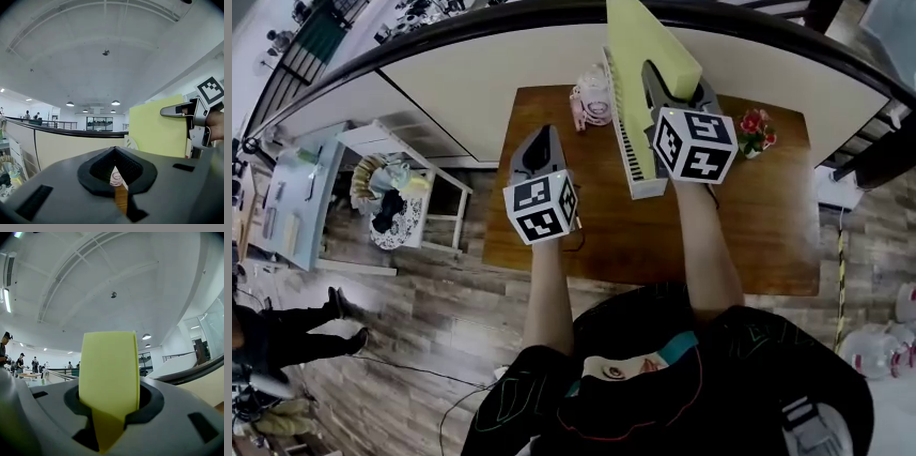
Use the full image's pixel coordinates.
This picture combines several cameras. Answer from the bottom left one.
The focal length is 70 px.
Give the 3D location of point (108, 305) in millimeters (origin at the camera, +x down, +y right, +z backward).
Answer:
(-1644, -172, -2599)

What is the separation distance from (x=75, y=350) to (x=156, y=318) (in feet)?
18.71

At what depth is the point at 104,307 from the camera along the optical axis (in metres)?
2.67

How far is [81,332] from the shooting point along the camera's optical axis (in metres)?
4.51

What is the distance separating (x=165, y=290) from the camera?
1464 millimetres

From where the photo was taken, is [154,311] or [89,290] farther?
[154,311]

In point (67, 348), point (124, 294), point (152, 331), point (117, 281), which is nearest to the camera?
point (117, 281)

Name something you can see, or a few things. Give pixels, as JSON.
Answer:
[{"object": "folder", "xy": [108, 372]}]

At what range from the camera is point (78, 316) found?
9.679 feet

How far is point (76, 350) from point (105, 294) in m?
3.91

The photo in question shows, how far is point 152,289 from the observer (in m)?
1.78

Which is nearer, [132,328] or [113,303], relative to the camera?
[113,303]

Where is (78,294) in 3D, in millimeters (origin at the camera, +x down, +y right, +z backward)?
(-1769, -1206, -1904)

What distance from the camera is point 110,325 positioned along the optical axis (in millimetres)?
4024

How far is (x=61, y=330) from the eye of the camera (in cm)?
351.0

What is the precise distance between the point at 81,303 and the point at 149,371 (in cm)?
763.8

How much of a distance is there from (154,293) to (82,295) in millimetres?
2831

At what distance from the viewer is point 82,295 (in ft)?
6.60
